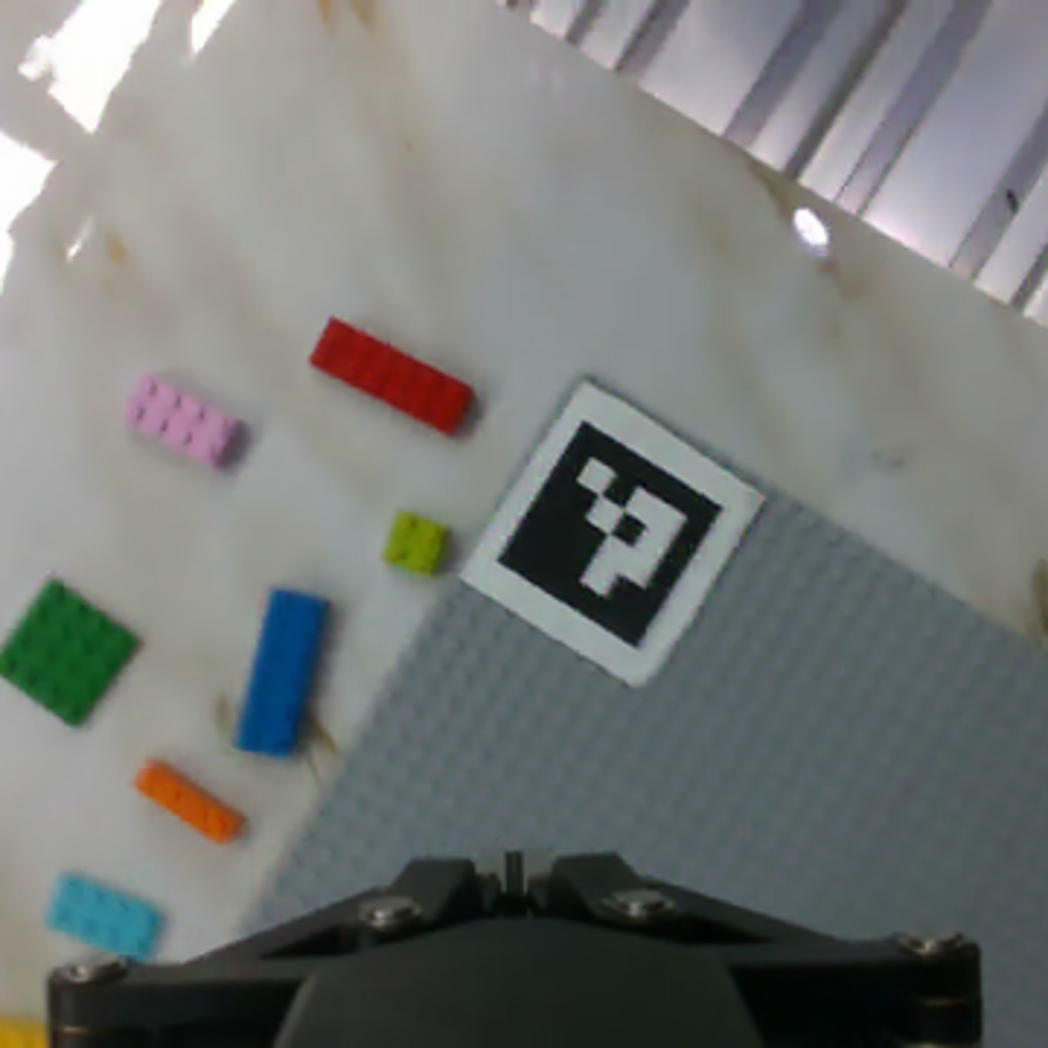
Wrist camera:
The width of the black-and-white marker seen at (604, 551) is 2.6 inches.
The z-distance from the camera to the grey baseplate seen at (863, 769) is 15.5 inches.
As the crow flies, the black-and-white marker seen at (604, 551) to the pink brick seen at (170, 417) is 5.4 inches.
